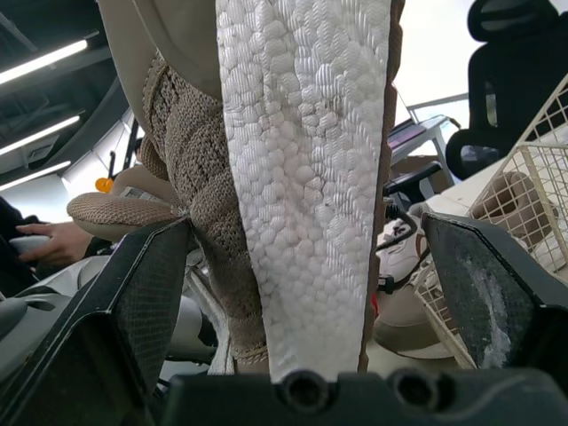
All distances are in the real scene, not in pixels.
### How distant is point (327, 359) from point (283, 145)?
6.3cm

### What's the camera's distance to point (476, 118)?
112.8cm

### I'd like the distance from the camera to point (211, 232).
10.0cm

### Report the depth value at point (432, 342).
34.7cm

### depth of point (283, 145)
8.6cm

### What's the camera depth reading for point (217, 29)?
8.1cm

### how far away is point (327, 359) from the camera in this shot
10.0cm

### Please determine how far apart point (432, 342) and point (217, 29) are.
36.0cm

